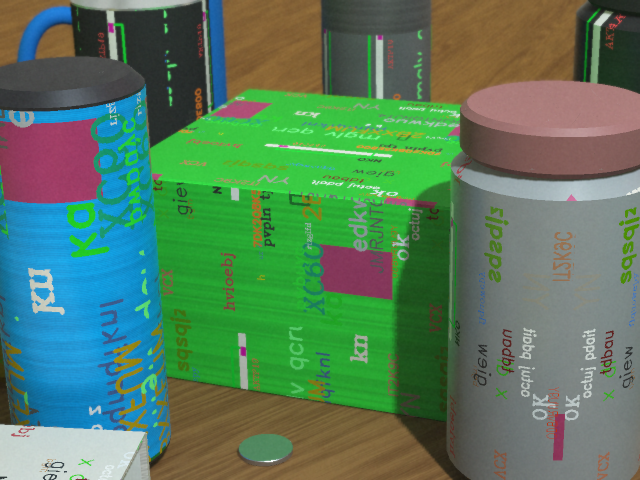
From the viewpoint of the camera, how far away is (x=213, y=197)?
45.5cm

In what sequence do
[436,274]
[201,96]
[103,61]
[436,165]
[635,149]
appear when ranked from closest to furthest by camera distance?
[635,149] → [103,61] → [436,274] → [436,165] → [201,96]

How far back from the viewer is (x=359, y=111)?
0.539 meters

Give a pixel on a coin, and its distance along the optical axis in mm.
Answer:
[265,450], 435 mm

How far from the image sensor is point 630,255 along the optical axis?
371mm

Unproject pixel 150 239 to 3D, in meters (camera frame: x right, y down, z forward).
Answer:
(-0.054, 0.000, 0.405)

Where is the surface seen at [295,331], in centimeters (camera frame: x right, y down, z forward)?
(-0.9, 3.3, 46.2)

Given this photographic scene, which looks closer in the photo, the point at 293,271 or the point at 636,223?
the point at 636,223

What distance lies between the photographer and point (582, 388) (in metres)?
0.381

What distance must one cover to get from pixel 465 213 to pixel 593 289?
44 mm

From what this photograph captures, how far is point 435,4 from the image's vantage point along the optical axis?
4495 mm

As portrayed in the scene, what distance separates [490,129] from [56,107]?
0.413 ft

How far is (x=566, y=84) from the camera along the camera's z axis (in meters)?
0.402

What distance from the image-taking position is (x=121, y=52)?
0.587m

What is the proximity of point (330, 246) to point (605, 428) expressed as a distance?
0.115m

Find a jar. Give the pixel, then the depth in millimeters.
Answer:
(545, 284), 369 millimeters

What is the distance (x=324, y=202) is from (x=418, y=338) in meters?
0.058

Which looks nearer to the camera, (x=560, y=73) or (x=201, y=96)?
(x=201, y=96)

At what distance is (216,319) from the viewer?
0.473 metres
